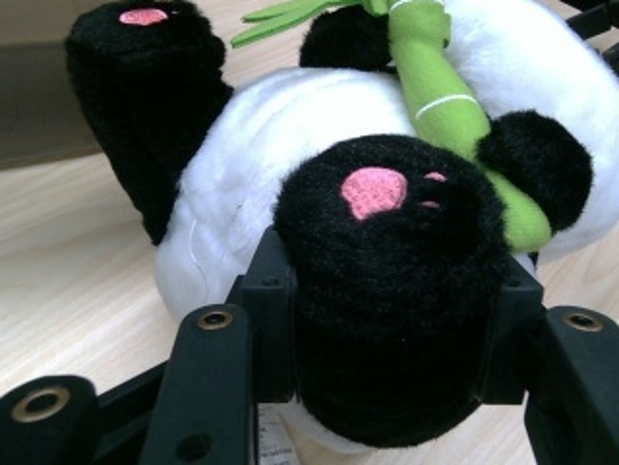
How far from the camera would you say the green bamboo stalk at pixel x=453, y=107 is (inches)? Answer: approx. 4.6 in
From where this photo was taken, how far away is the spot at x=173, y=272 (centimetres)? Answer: approx. 13.1 cm
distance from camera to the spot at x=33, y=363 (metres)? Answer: approx. 0.175 m
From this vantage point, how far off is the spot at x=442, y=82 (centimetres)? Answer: approx. 12.1 cm
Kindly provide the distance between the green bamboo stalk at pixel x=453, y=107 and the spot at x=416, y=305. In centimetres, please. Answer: approx. 6.4 cm
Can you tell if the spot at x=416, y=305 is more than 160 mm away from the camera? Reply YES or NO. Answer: NO
